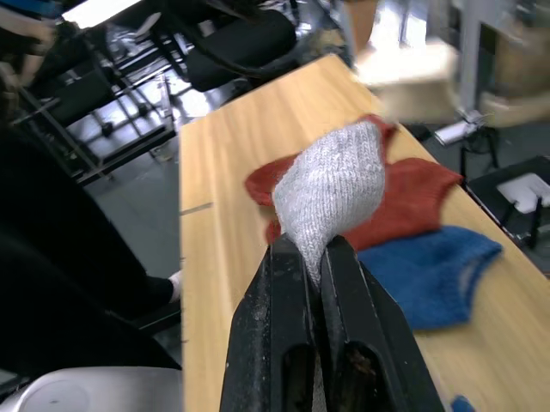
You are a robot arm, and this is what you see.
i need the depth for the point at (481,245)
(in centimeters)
27.4 cm
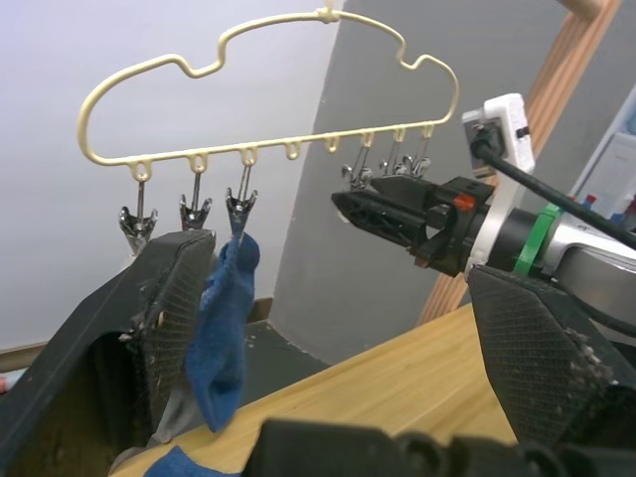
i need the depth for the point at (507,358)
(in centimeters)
8.4 cm
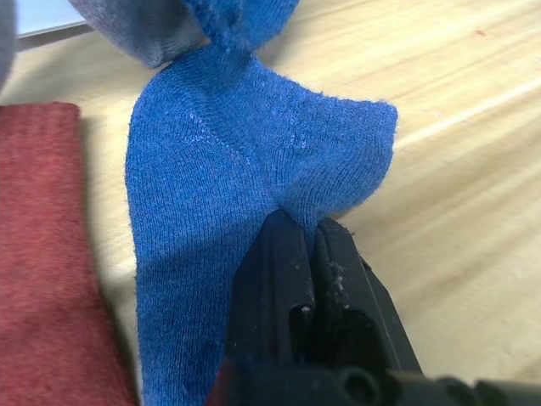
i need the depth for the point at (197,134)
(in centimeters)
11.1 cm
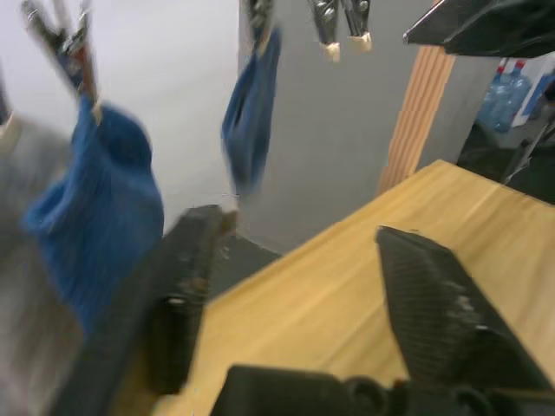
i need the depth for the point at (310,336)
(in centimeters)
29.5 cm
